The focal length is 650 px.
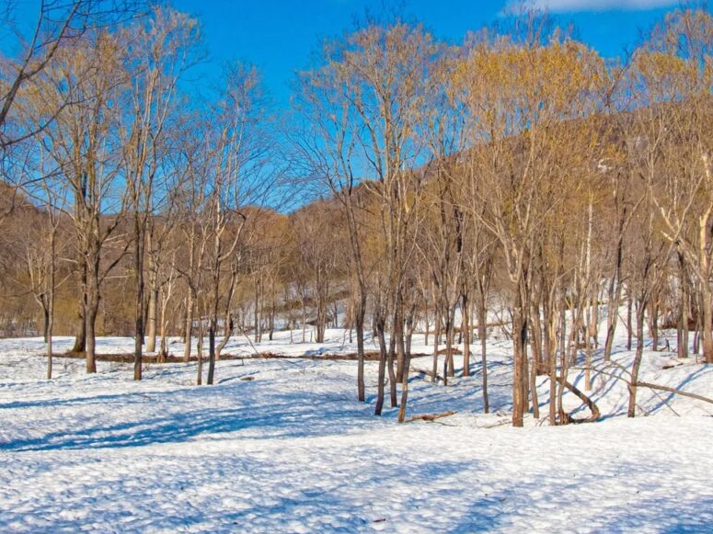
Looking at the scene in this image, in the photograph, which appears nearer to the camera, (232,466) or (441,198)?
(232,466)

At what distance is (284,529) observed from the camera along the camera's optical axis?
17.2ft

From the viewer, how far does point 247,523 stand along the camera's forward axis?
17.6ft

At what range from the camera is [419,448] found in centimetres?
940

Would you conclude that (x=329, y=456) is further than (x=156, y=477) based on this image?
Yes

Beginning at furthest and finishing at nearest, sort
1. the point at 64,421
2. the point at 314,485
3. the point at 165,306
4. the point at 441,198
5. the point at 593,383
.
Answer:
the point at 165,306 > the point at 593,383 > the point at 441,198 > the point at 64,421 > the point at 314,485

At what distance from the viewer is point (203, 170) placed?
19.4m

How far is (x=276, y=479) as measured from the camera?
6.88m

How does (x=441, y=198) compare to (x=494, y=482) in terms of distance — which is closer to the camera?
(x=494, y=482)

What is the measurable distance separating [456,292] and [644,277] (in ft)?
21.4

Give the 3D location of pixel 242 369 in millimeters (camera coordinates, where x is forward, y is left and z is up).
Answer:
(23100, 4063, -3627)

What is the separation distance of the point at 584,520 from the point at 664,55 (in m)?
17.0

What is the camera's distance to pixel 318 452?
8617 millimetres

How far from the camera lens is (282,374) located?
2160cm

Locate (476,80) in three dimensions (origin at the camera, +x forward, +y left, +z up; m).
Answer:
(13.96, -2.54, 3.97)

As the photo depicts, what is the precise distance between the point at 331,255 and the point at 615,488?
129 ft

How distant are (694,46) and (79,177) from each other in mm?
18768

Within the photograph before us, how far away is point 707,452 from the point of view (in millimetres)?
9117

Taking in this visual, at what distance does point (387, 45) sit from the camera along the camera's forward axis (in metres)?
14.7

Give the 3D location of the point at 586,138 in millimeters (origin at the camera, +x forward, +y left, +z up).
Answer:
(15179, -5256, 2955)

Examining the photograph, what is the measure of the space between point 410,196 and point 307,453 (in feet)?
31.1

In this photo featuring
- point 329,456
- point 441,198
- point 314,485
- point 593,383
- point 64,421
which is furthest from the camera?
point 593,383

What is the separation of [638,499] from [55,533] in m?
5.25
